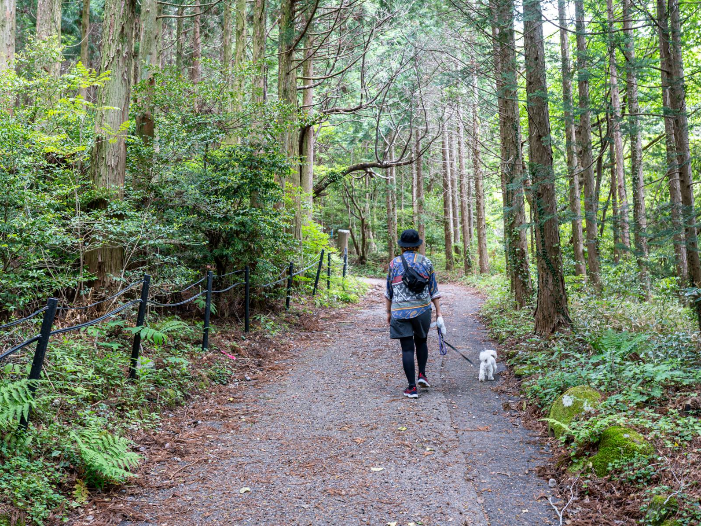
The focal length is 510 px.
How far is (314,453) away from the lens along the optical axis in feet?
15.8

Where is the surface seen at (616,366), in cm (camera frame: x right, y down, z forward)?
(302, 118, 582)

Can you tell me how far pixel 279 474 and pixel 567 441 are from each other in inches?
103

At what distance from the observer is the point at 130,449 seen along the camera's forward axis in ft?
15.6

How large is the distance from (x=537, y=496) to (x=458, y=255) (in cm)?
3086

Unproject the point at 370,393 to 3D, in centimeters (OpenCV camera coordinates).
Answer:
(27, 172, 674)

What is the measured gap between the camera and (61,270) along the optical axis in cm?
726

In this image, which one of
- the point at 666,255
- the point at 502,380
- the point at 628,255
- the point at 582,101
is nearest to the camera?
the point at 502,380

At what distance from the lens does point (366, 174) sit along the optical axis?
18214 mm

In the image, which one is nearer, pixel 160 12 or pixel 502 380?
pixel 502 380

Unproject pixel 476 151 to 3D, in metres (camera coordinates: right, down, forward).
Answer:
(4.68, -4.14, 19.02)

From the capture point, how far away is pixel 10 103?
7622 millimetres

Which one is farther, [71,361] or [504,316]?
[504,316]

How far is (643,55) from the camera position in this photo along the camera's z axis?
37.2ft

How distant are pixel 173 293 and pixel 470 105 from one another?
13031mm

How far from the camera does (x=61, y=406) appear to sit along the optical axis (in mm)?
4758

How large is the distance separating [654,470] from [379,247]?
114 feet

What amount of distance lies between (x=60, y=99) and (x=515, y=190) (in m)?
8.33

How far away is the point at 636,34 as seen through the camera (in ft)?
54.9

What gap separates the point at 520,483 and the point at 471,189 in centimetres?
3157

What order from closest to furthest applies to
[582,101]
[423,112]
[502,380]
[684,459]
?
1. [684,459]
2. [502,380]
3. [582,101]
4. [423,112]

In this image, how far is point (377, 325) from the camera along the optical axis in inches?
472

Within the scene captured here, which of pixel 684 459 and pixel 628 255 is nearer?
pixel 684 459
